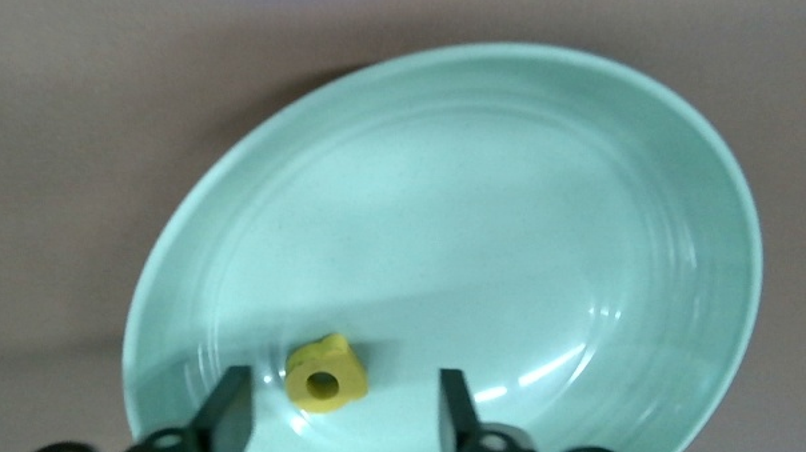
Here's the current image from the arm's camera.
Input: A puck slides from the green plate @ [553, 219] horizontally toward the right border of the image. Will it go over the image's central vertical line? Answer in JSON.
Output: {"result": "no"}
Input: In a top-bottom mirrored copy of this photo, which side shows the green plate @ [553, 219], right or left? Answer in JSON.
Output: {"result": "right"}
